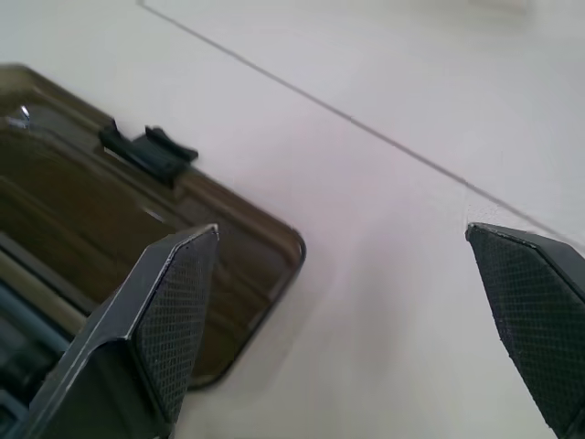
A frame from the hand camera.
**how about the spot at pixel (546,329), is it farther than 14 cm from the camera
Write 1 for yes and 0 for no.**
0

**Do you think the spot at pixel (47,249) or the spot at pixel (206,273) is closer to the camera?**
Should be the spot at pixel (206,273).

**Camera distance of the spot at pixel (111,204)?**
Somewhere near 17.4 cm.

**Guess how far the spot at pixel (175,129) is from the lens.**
About 21.5 cm.

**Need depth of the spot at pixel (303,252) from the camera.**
That's 17.2 cm.

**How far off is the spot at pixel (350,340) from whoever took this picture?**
Approximately 15.0 cm.

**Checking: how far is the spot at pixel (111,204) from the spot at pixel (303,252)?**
Best guess: 9.5 cm.

